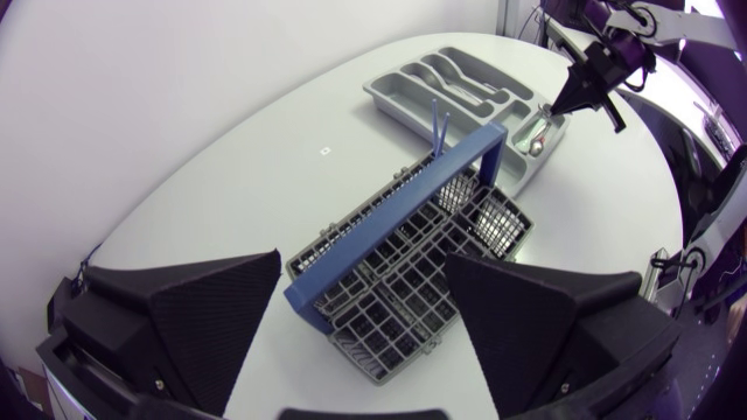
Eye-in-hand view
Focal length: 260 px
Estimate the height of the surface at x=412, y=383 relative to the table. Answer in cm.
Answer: approx. 0.0 cm
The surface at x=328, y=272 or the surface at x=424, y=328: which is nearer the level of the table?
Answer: the surface at x=424, y=328
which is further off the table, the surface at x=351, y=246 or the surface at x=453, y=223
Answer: the surface at x=351, y=246
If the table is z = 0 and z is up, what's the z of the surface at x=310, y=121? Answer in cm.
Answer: approx. 0.0 cm
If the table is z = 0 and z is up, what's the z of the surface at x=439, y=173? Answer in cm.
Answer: approx. 21.7 cm
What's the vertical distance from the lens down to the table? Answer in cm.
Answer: approx. 35.1 cm
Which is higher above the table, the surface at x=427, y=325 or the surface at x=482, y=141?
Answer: the surface at x=482, y=141
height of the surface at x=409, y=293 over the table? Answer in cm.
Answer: approx. 11.6 cm
